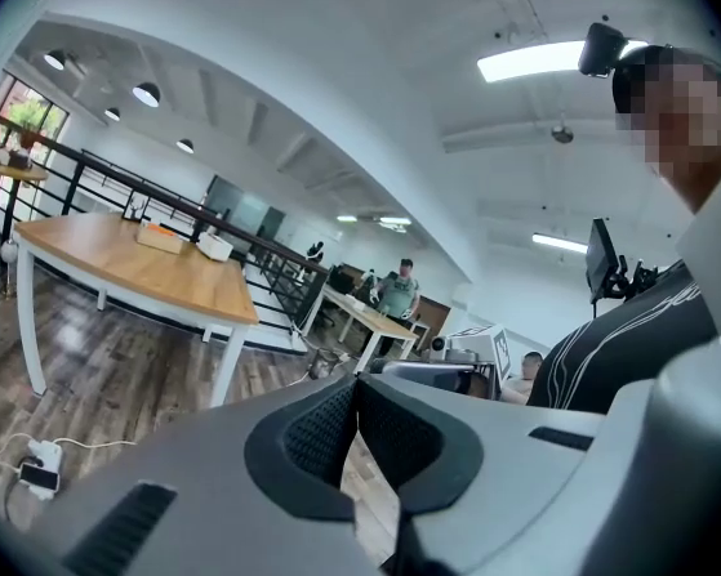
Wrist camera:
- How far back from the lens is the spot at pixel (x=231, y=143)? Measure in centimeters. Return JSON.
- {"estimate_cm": 444.0}
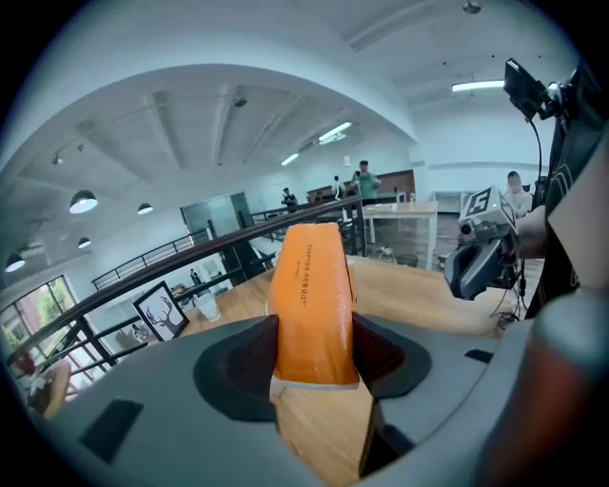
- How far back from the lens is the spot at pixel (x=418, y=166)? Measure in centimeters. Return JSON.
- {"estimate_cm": 332.0}
